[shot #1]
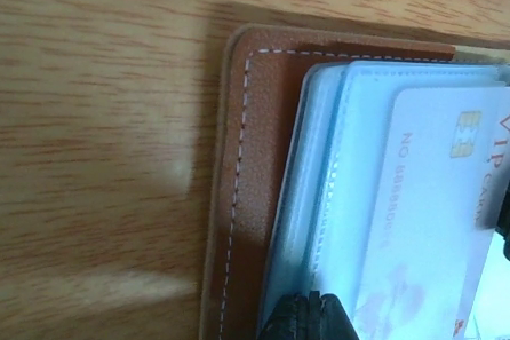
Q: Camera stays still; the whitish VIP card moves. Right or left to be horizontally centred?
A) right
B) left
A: B
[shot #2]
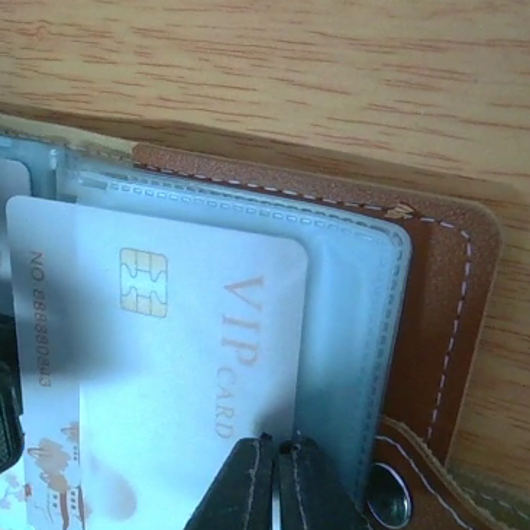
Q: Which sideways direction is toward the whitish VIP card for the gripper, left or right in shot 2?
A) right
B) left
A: B
